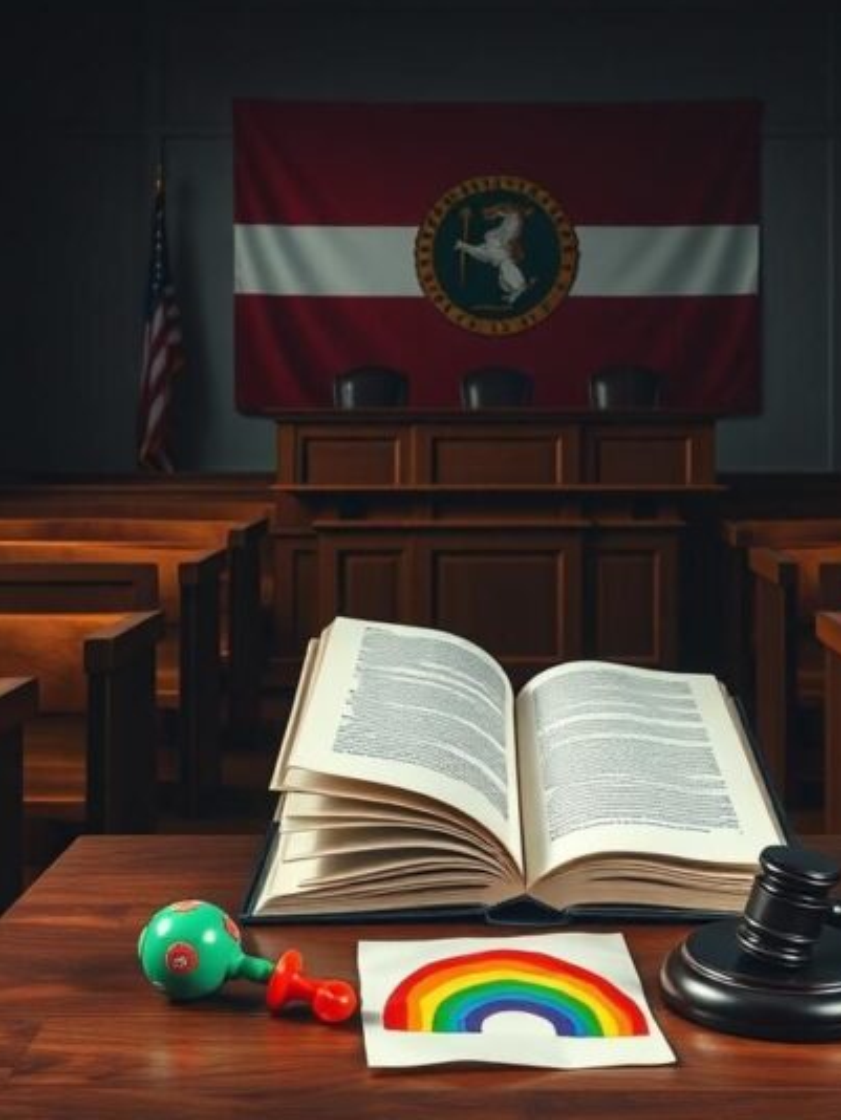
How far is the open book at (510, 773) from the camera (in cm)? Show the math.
Opposite edges: (268, 786), (768, 790)
Physical size ≈ 34.0 cm
Apparent size = √((768 − 268)² + (790 − 786)²) = 500 px
Focal length ≈ 1760 px
Distance = focal length × physical size ÷ apparent size = 1760 × 34.0 ÷ 500 = 119.7 cm
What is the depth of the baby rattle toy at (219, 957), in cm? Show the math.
Opposite edges: (136, 954), (353, 986)
Physical size ≈ 12.7 cm
Apparent size = √((353 − 136)² + (986 − 954)²) = 219 px
Distance = focal length × physical size ÷ apparent size = 1760 × 12.7 ÷ 219 = 102.1 cm
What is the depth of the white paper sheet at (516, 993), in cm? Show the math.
Opposite edges: (360, 1011), (647, 999)
Physical size ≈ 16.5 cm
Apparent size = √((647 − 360)² + (1011 − 999)²) = 287 px
Distance = focal length × physical size ÷ apparent size = 1760 × 16.5 ÷ 287 = 101.2 cm
